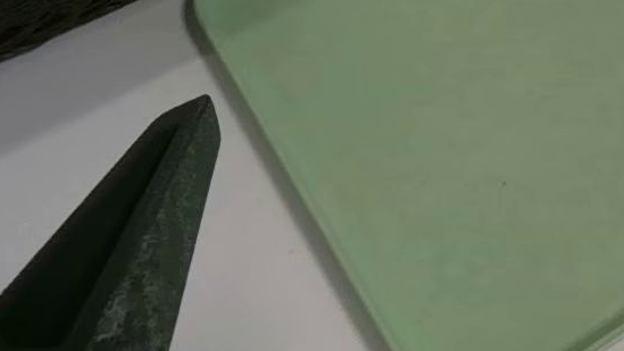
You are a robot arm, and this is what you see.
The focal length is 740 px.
### What is the true 3D distance from point x=468, y=91 to point x=531, y=158?
0.048 m.

### what is distance of point x=467, y=207 to the camera
0.343 m.

### Let me check the distance from point x=488, y=34 to point x=467, y=207.
0.099 m.

### What is the depth value of point x=339, y=243?
0.341 m.

